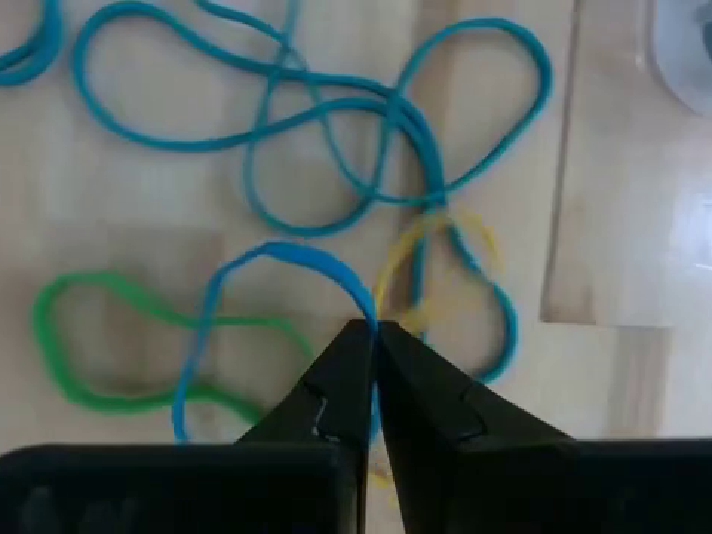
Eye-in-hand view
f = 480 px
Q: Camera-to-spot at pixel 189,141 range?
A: 0.115 m
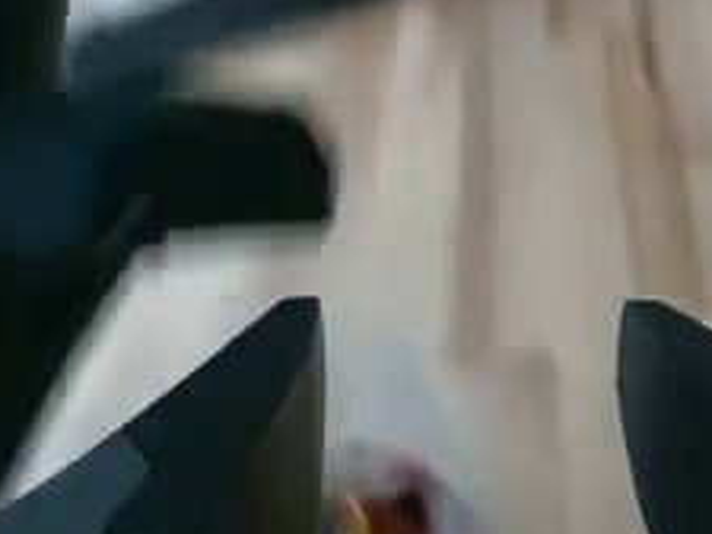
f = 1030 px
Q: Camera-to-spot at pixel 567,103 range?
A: 0.456 m
